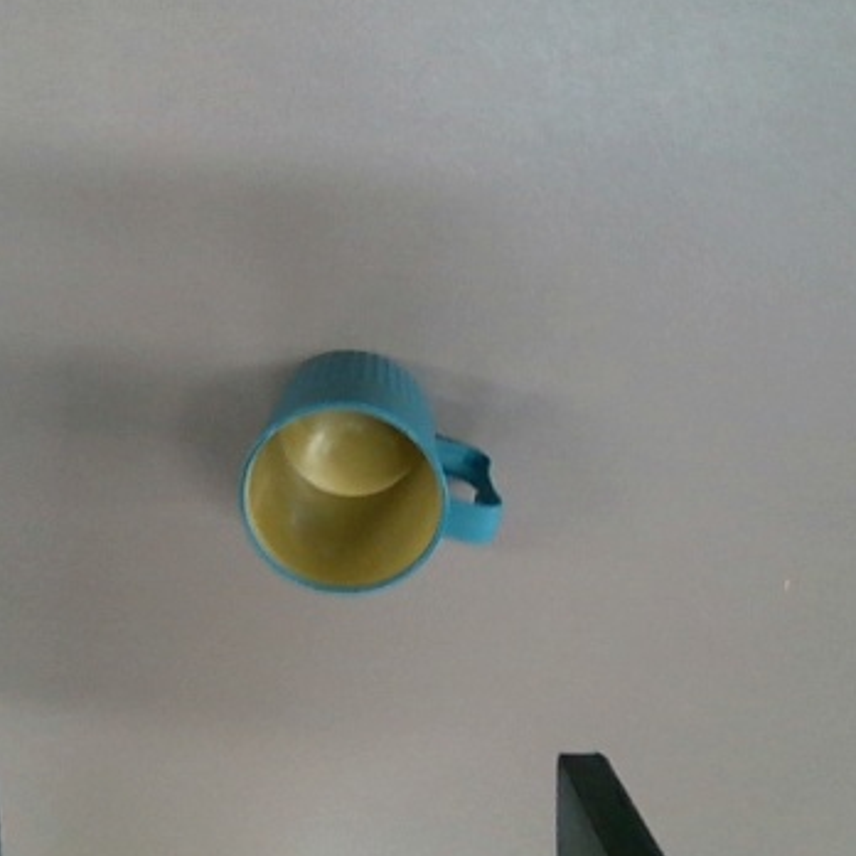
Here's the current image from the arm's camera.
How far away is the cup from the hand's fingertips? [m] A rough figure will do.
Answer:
roughly 0.30 m
